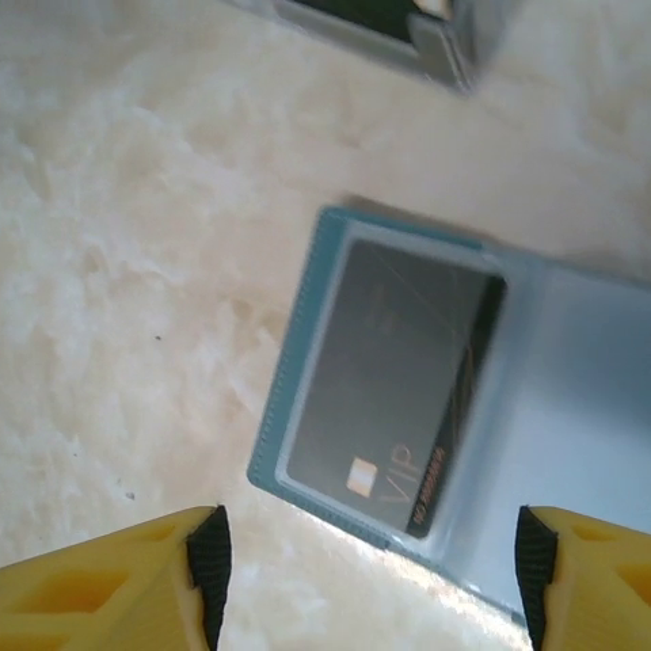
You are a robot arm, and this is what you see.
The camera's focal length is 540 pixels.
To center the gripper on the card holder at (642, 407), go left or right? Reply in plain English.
To bring the tool in line with the card holder, nudge it right.
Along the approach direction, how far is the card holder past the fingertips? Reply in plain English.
The axial distance from the jaws to the card holder is 4.7 centimetres.
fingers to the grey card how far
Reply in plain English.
The Euclidean distance from the gripper fingertips to the grey card is 8.0 centimetres.
